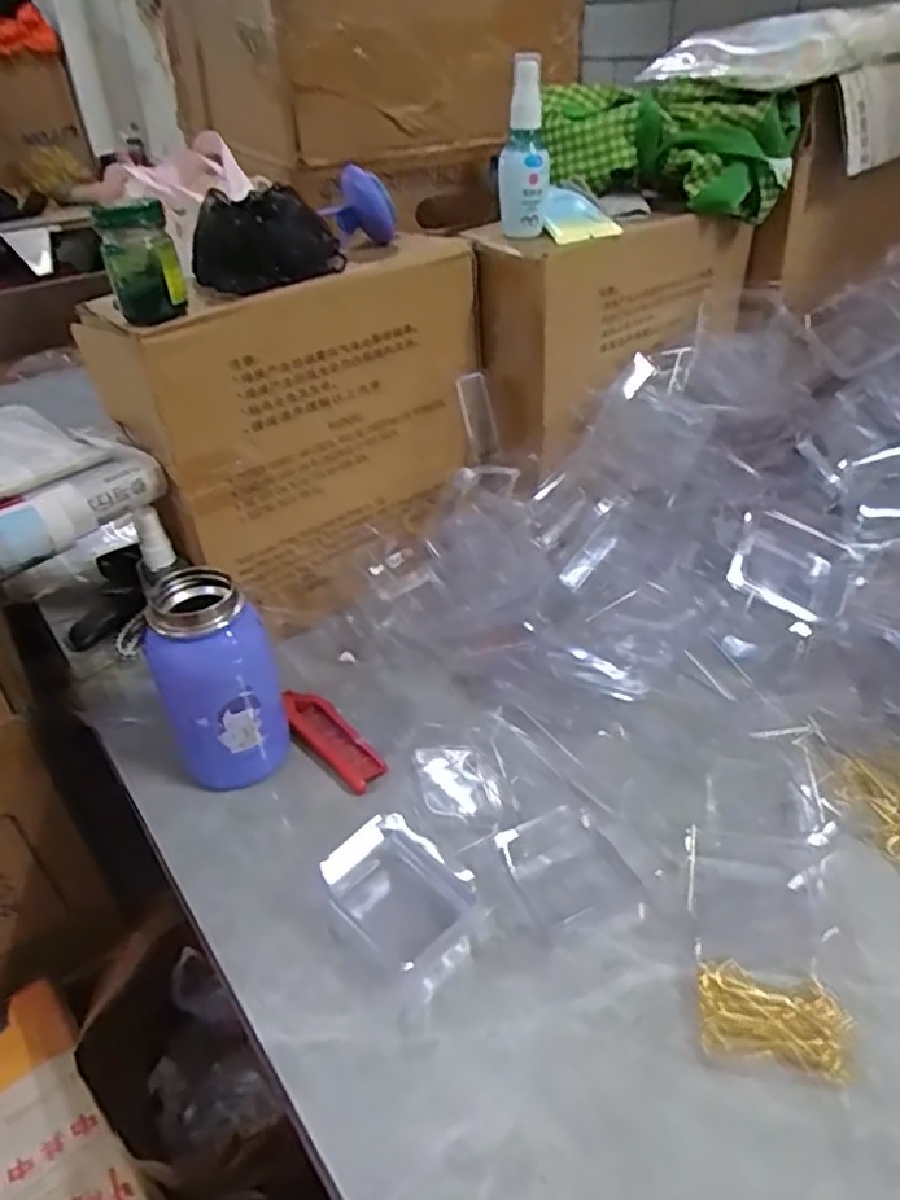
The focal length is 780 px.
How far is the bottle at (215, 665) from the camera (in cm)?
50.3
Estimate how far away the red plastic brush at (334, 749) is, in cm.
55.2
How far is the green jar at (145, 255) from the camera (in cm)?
47.9
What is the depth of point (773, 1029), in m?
0.378
